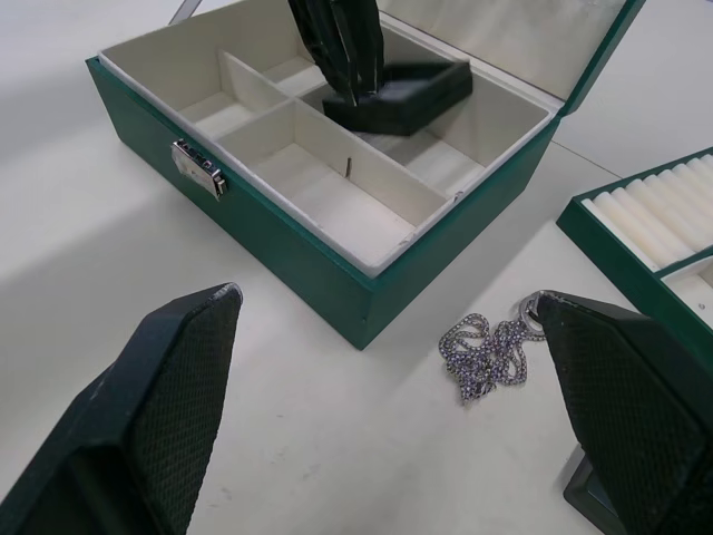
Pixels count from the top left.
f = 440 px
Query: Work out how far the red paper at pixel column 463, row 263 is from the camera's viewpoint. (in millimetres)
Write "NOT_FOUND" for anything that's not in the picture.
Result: NOT_FOUND
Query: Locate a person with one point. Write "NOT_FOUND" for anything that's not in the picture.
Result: NOT_FOUND
